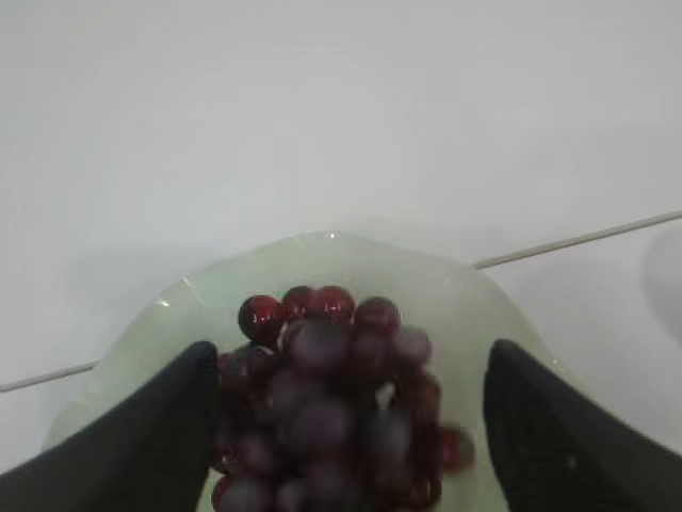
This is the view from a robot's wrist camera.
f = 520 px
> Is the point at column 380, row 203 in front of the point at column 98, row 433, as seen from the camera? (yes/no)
No
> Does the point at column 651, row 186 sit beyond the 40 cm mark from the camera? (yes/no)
No
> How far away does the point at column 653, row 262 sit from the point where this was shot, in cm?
28.2 cm
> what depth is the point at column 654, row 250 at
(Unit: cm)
28.6 cm
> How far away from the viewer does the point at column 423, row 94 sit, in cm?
35.7 cm
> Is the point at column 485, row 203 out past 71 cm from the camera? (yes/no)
No
